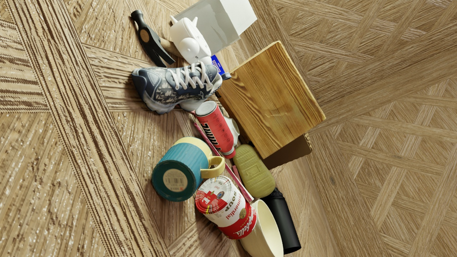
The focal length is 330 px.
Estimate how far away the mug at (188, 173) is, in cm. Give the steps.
Edge pixels: (206, 144), (162, 197)
Physical size parallel to the image plane ≈ 12.2 cm
Size in the image = √((206 − 162)² + (197 − 144)²) = 69 px
Depth = focal length × physical size / size in the image = 330 × 12.2 / 69 = 58.3 cm
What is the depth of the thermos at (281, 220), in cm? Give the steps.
Edge pixels: (270, 193), (295, 251)
Physical size parallel to the image plane ≈ 20.0 cm
Size in the image = √((295 − 270)² + (251 − 193)²) = 63 px
Depth = focal length × physical size / size in the image = 330 × 20.0 / 63 = 104.8 cm
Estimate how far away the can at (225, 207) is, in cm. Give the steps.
Edge pixels: (202, 183), (251, 231)
Physical size parallel to the image plane ≈ 14.3 cm
Size in the image = √((251 − 202)² + (231 − 183)²) = 69 px
Depth = focal length × physical size / size in the image = 330 × 14.3 / 69 = 68.4 cm
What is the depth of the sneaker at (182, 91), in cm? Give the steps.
Edge pixels: (135, 87), (222, 79)
Physical size parallel to the image plane ≈ 18.8 cm
Size in the image = √((222 − 135)² + (87 − 79)²) = 87 px
Depth = focal length × physical size / size in the image = 330 × 18.8 / 87 = 71.3 cm
